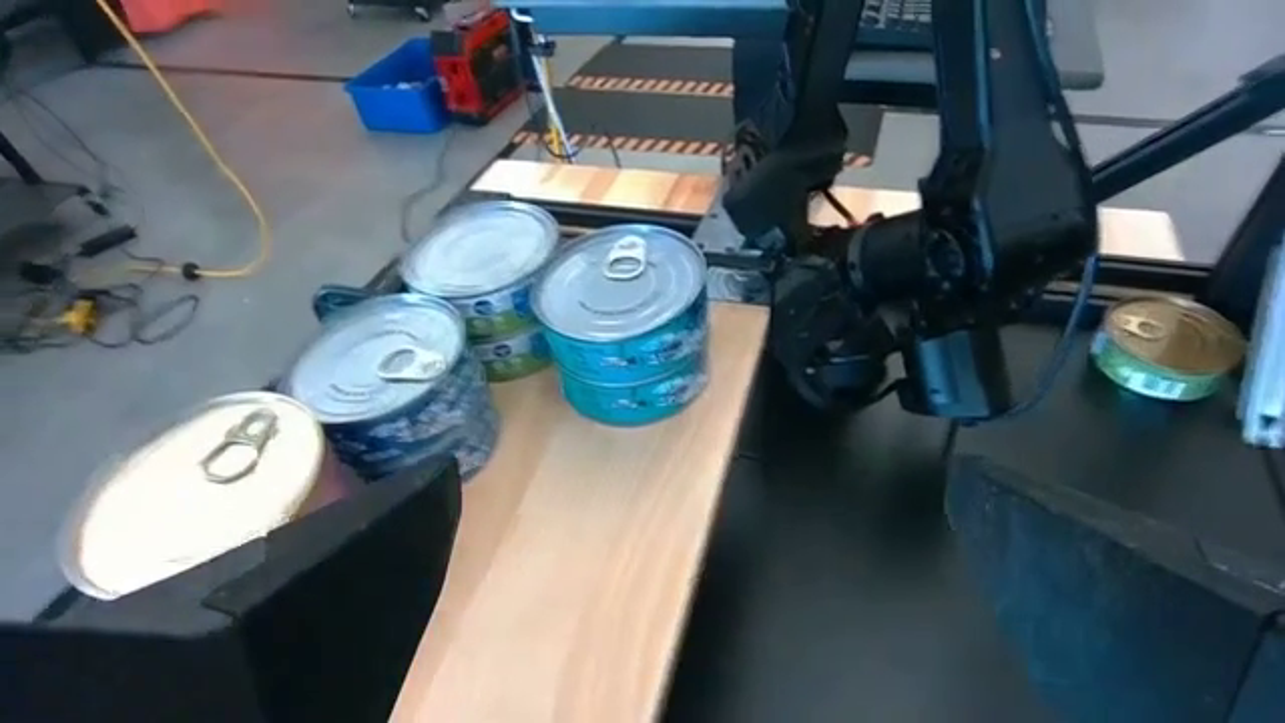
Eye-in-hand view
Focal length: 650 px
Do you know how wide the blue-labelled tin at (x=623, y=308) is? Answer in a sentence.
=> The blue-labelled tin at (x=623, y=308) measures 0.082 m across.
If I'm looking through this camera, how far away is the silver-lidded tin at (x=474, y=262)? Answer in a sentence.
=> In this image, the depth of the silver-lidded tin at (x=474, y=262) is roughly 0.345 m.
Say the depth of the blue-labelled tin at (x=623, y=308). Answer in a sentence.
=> Along the camera's viewing axis, the blue-labelled tin at (x=623, y=308) is 0.307 m out.
